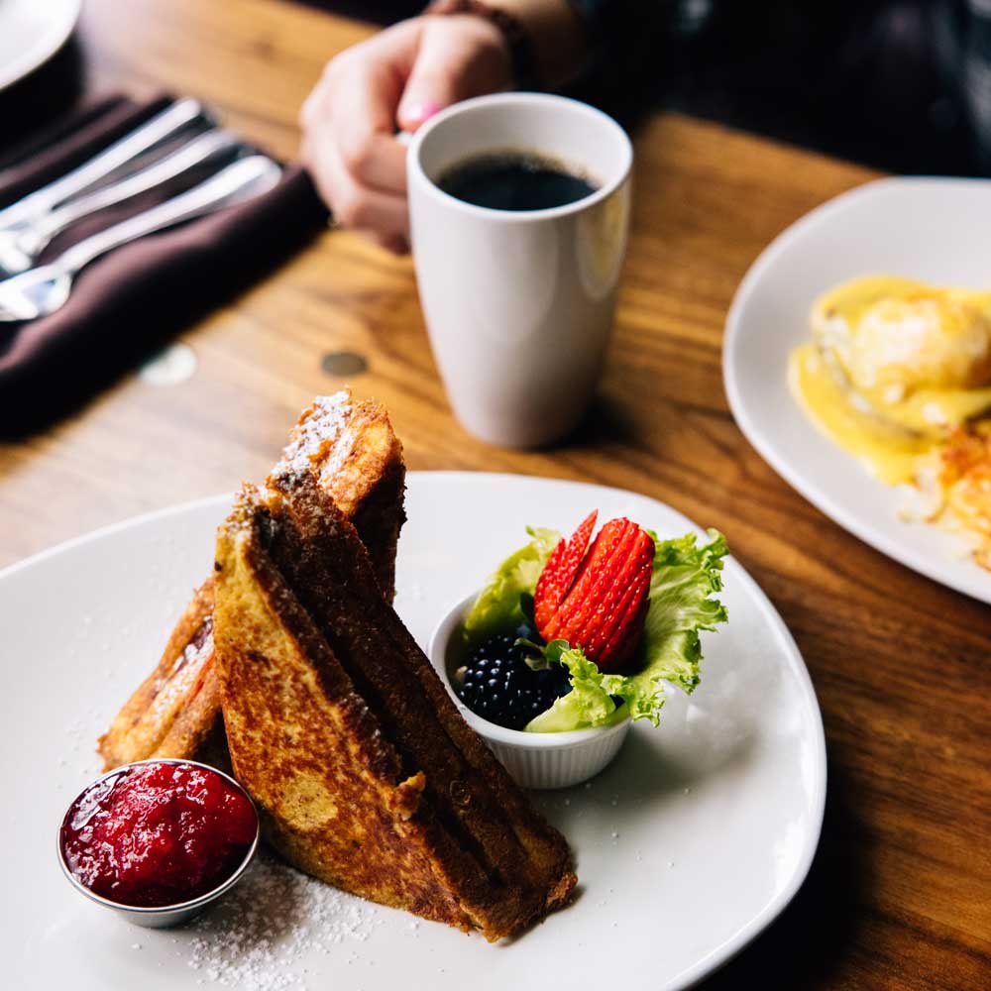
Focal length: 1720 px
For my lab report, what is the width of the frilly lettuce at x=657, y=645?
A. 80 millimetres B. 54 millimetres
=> A
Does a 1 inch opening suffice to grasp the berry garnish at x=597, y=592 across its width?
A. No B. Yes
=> A
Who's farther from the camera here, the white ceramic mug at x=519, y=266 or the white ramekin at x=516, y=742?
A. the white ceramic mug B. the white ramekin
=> A
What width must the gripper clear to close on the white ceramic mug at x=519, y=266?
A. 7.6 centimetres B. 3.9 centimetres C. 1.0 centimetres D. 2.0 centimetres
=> A
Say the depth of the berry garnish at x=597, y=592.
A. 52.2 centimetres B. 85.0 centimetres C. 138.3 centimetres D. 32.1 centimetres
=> A
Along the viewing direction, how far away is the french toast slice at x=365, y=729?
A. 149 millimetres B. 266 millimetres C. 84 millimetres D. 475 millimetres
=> D
